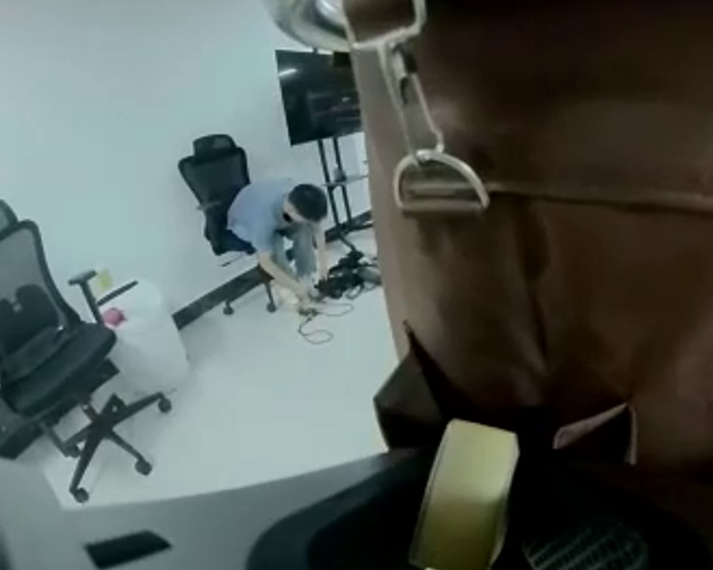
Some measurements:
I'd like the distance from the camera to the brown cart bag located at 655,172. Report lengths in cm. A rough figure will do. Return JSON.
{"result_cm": 5}
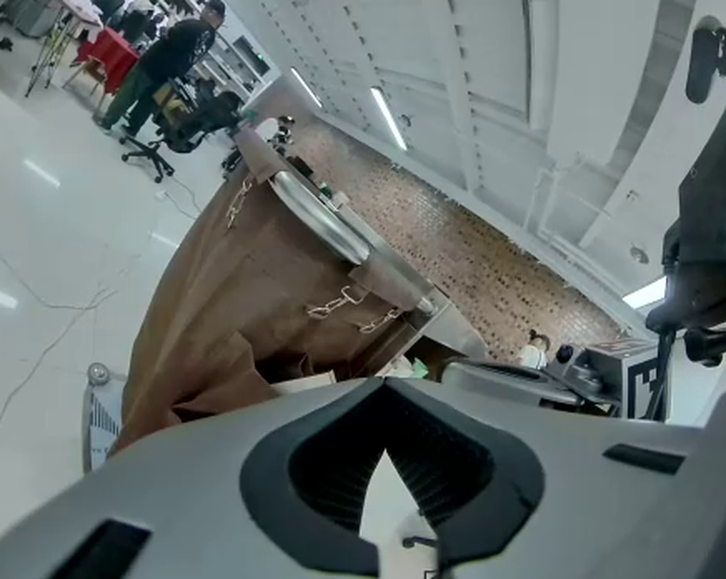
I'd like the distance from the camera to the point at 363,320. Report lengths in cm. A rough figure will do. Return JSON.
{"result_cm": 30}
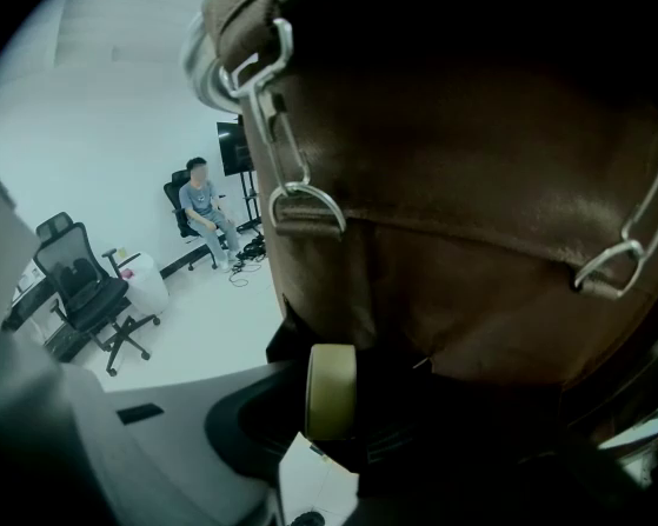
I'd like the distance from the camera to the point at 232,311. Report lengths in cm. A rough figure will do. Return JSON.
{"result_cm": 155}
